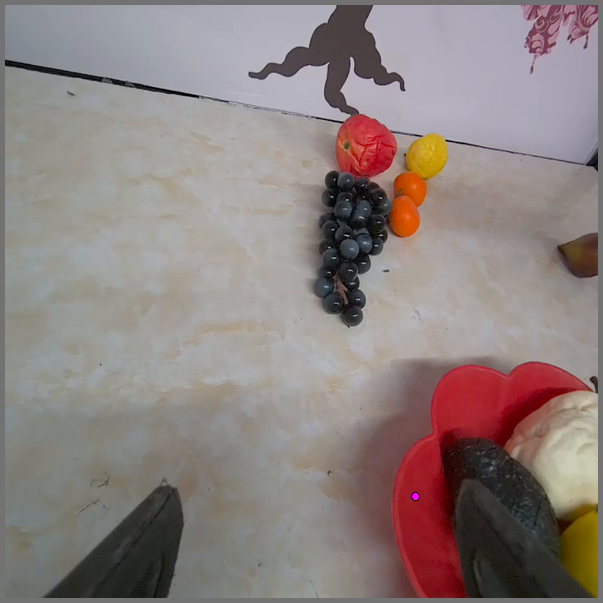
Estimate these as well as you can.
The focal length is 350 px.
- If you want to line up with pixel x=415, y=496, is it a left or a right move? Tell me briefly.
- Right.
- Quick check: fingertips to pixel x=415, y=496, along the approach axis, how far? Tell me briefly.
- 79 mm along the approach axis.
